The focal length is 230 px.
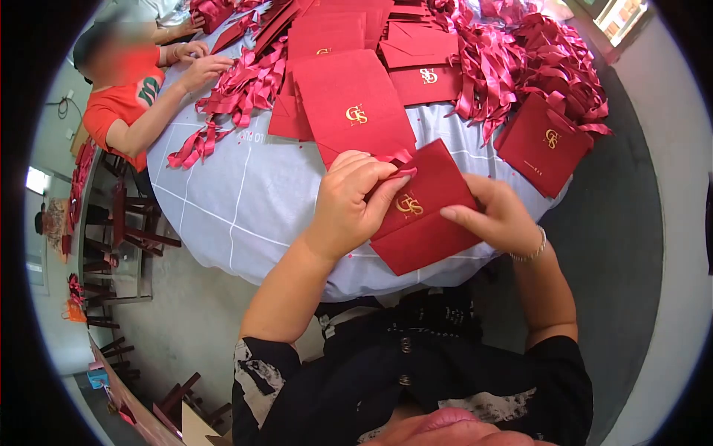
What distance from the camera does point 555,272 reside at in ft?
0.739

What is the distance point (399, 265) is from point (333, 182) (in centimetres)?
15.5

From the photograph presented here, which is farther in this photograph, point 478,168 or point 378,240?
point 478,168

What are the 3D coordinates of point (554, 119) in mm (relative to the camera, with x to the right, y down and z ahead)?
(304, -176, 269)

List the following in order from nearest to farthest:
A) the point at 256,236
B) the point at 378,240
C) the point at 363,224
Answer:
the point at 363,224 < the point at 378,240 < the point at 256,236

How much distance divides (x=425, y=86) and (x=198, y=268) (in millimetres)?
1543

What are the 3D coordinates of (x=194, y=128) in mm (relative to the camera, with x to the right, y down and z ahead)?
(-424, -221, 371)

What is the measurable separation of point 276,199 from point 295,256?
5.09 inches

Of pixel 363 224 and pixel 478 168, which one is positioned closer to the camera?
pixel 363 224

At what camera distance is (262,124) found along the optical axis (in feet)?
1.179

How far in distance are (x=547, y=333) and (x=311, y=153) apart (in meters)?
0.453

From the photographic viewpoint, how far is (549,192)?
32.9 cm

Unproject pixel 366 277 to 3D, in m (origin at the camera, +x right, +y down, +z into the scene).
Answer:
(-0.014, 0.076, 0.317)

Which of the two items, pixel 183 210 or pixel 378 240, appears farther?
pixel 183 210

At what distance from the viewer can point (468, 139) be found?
35.1 cm

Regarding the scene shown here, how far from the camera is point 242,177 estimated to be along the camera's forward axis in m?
0.342

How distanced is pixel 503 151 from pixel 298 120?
35.2 cm

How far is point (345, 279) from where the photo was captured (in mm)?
315

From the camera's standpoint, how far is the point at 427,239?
0.284 m

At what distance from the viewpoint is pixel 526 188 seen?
339 mm

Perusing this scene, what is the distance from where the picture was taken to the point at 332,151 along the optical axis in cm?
31.7

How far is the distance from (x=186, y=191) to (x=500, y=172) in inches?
23.58

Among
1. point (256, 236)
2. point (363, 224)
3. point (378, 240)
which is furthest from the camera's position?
point (256, 236)
